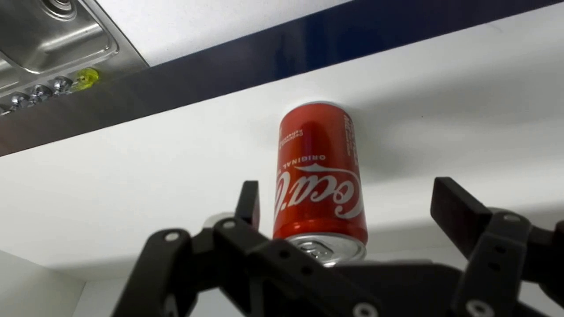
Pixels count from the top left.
**Question:** How far off is pixel x=285, y=175 from whoever took this picture? A rough figure will do. Answer in a sentence.
**Answer:** Its depth is about 20 cm.

**Question:** Where in the image can you see a can?
**Answer:** x=320, y=175

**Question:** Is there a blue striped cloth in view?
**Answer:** no

